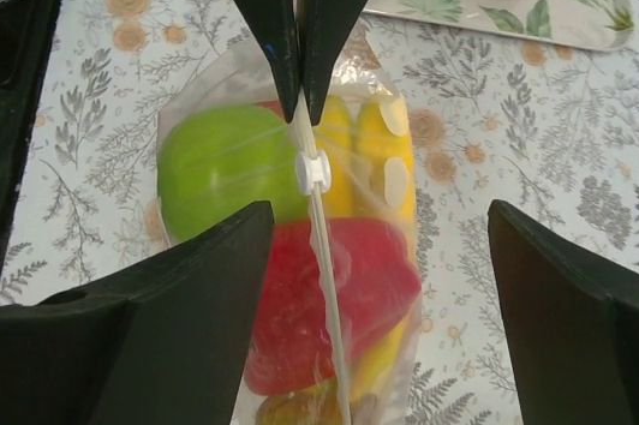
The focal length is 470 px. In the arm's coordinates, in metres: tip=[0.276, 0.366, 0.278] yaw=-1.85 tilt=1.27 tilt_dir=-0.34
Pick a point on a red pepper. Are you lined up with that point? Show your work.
Red pepper: pixel (376, 279)
Where the gripper would land if lowered vertically: (349, 251)
Gap right in the image: about 0.013 m
Gap up in the image: about -0.011 m
Image right, in the arm's axes = (cos(yaw), sin(yaw)) = (cos(-1.85), sin(-1.85)) = (-0.276, -0.961)
Image up, in the arm's axes = (-sin(yaw), cos(yaw)) = (0.961, -0.276)
Move = gap right * image right + gap up * image up = 0.013 * (-0.276, -0.961) + (-0.011) * (0.961, -0.276) = (-0.014, -0.009) m
Target = tip + move = (0.276, 0.366) + (-0.014, -0.009) = (0.262, 0.357) m
Distance to move = sqrt((-0.014)^2 + (-0.009)^2) = 0.017 m
Lined up (within 0.02 m)? 0.017 < 0.02, so yes
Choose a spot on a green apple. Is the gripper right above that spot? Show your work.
Green apple: pixel (227, 157)
Where the gripper would land if lowered vertically: (349, 251)
Gap right in the image: about -0.059 m
Gap up in the image: about 0.041 m
Image right, in the arm's axes = (cos(yaw), sin(yaw)) = (cos(-1.85), sin(-1.85)) = (-0.276, -0.961)
Image up, in the arm's axes = (-sin(yaw), cos(yaw)) = (0.961, -0.276)
Move = gap right * image right + gap up * image up = -0.059 * (-0.276, -0.961) + 0.041 * (0.961, -0.276) = (0.056, 0.045) m
Target = tip + move = (0.276, 0.366) + (0.056, 0.045) = (0.332, 0.411) m
Distance to move = sqrt(0.056^2 + 0.045^2) = 0.072 m
Lined up (within 0.02 m)? 0.072 >= 0.02, so no
